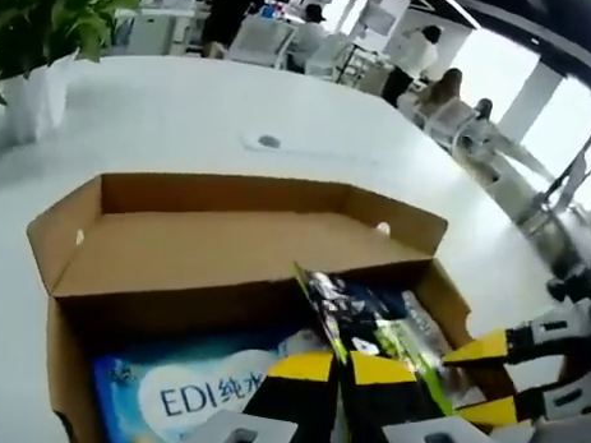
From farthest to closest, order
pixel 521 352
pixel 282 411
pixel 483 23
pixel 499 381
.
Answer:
pixel 483 23, pixel 499 381, pixel 521 352, pixel 282 411

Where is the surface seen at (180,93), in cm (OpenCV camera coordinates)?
(-26.8, -27.9, 51.7)

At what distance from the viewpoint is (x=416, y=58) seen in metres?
2.430

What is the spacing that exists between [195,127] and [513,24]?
540.2 centimetres

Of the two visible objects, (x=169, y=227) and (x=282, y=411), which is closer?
(x=282, y=411)

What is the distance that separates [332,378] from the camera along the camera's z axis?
0.089 metres

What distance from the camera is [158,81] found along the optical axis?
543 millimetres

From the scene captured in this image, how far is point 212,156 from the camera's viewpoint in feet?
1.270

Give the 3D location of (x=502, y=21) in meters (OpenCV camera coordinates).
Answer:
(3.397, -3.665, 2.678)

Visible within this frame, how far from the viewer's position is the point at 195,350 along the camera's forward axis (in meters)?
0.168

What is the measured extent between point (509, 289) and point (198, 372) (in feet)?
1.707

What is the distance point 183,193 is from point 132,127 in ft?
0.794

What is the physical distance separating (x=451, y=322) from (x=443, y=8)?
6.025m

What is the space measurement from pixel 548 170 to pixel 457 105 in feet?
7.651

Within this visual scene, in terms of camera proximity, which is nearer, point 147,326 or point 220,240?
point 147,326

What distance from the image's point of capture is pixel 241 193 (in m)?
0.293

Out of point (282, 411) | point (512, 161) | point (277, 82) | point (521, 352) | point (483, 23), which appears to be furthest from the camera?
point (483, 23)

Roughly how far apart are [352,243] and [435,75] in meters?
5.513

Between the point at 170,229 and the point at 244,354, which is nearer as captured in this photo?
the point at 244,354

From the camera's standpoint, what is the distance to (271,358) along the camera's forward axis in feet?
0.591

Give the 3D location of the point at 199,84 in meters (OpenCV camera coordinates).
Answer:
(-0.252, -0.335, 0.584)

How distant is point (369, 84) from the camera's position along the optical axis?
3715 mm

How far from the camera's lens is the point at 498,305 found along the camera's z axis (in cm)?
33.7
